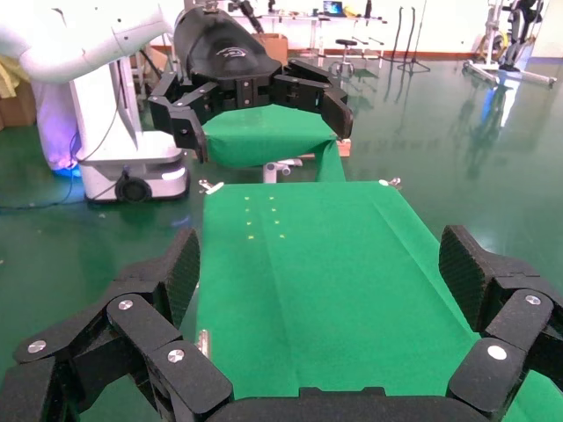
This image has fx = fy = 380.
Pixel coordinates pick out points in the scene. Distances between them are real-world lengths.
[INFO] pixel (265, 237) ↔ pixel (115, 184) distance: 5.3 ft
[INFO] pixel (468, 188) z-depth: 7.4 ft
[INFO] pixel (136, 186) vs pixel (317, 101) depth delta: 6.3 ft
[INFO] pixel (115, 184) z distance from camera: 7.3 ft
[INFO] range to pixel (321, 381): 2.0 ft
[INFO] pixel (456, 196) distance from lens: 7.1 ft
[INFO] distance camera to pixel (265, 237): 3.0 ft
